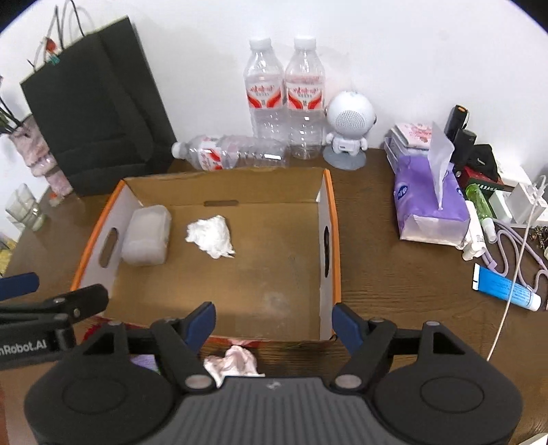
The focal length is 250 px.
> How far away does the spot at (298,345) sit from the point where this was shot, in cm?
The distance between the lens and the spot at (298,345) is 27.3 centimeters.
> is the spot at (242,304) closer than 80 centimeters to the camera
Yes.
> What is the distance between the spot at (109,326) and the spot at (223,108), measured point to point, in cm?
The segment joining the spot at (109,326) and the spot at (223,108) has a length of 44.9 centimeters.
